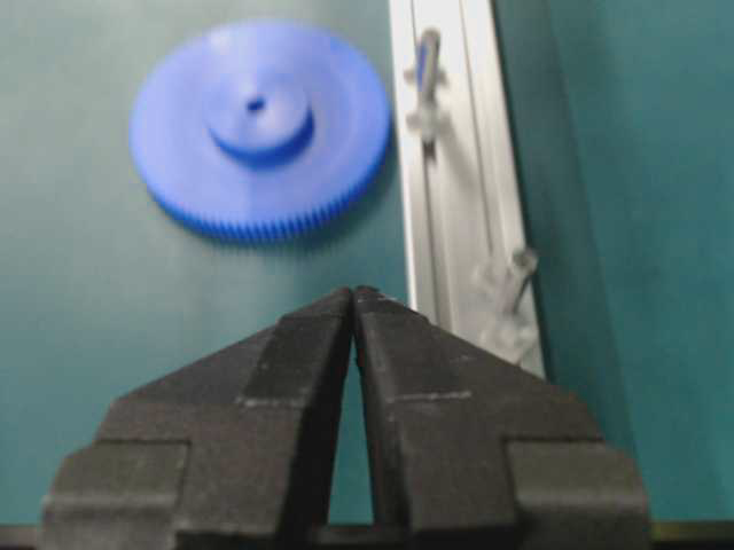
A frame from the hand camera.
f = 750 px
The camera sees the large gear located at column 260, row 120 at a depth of 42 cm.
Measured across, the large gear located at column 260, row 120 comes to 15 cm.
